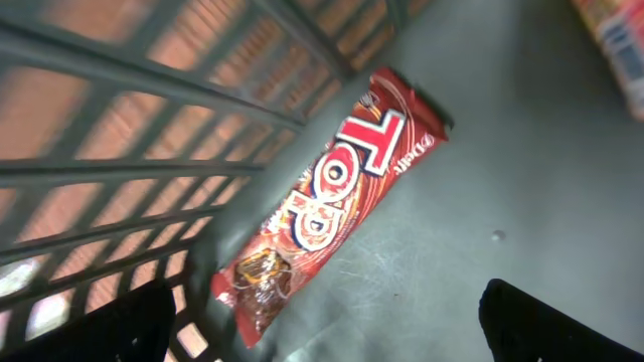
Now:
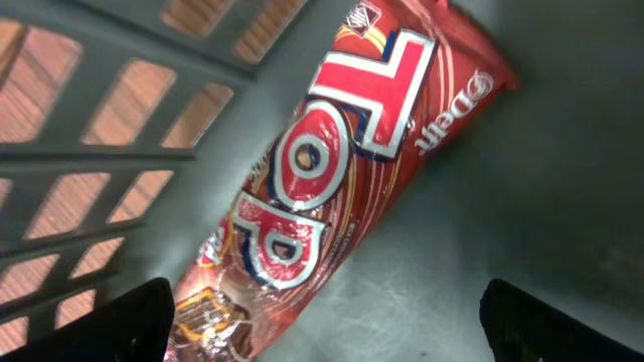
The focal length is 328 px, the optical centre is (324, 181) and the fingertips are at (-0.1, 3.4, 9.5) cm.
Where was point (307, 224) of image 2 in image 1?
[332, 210]
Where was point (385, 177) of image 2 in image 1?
[377, 186]
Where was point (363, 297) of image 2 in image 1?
[360, 259]
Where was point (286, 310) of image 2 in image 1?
[313, 265]
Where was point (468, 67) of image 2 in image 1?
[422, 131]
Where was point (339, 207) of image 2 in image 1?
[351, 201]
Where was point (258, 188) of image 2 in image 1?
[304, 188]
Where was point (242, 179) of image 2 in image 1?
[290, 183]
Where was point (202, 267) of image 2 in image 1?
[264, 236]
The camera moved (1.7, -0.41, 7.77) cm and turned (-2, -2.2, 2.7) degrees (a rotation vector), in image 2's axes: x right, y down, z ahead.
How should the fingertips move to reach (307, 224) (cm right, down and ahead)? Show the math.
Same point in image 1: (332, 210)
Lens distortion: small
Without the rotation = (332, 210) rotated by (2, 2.2, -2.7) degrees = (346, 198)
Shift in x = 346 - 307 = 39 px
Pixels from centre = 346 - 324 = 22 px
Depth = (focal length * move right - pixels from centre * move ahead) / shift = (328 * 1.7 - 22 * 7.77) / 39 = (557.6 - 170.94) / 39 = 386.66 / 39 = 9.9 cm
Right of the camera = (x - centre x) * depth / focal length = (307 - 324) * 9.9 / 328 = -0.5 cm
Down from the camera = (y - centre y) * depth / focal length = (224 - 181) * 9.9 / 328 = 1.3 cm
From the fingertips = (right, down, depth) - fingertips = (-0.5, 1.3, 9.9) - (-0.1, 3.4, 9.5) = (-0.4, -2.1, 0.4) cm
Is that point where the fingertips would close? maybe
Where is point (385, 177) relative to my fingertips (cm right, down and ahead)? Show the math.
Same point in image 1: (377, 186)
Lens distortion: small
Without the rotation = (377, 186) rotated by (2, 2.2, -2.7) degrees = (390, 172)
Shift in x = 390 - 385 = 5 px, too small to triangulate
Estimated depth ~ 9.4 cm
Right of the camera = (x - centre x) * depth / focal length = (385 - 324) * 9.4 / 328 = 1.7 cm
Down from the camera = (y - centre y) * depth / focal length = (177 - 181) * 9.4 / 328 = -0.1 cm
From the fingertips = (right, down, depth) - fingertips = (1.7, -0.1, 9.4) - (-0.1, 3.4, 9.5) = (1.8, -3.5, -0.1) cm
Is that point where the fingertips would close? no
